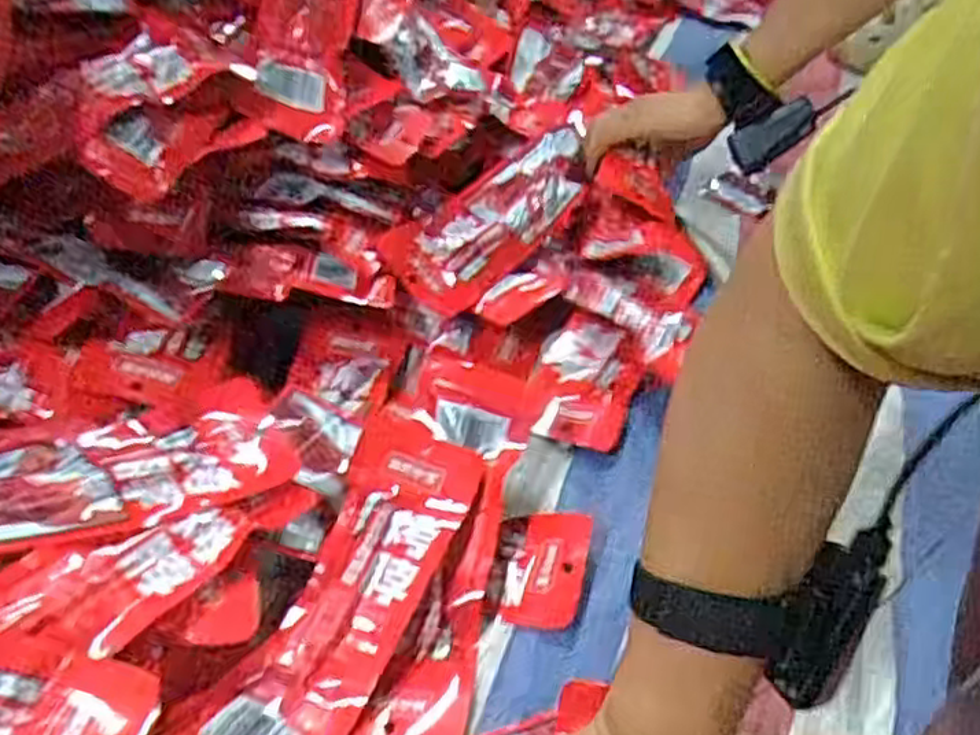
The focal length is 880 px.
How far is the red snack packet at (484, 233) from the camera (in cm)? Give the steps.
Edges: (387, 261), (578, 133)
Physical span: about 18.7 cm
Span in the image = sqrt((578 - 387)^2 + (261 - 133)^2) = 230 px
Distance = focal length * physical span / span in the image = 880 * 18.7 / 230 = 71.5 cm
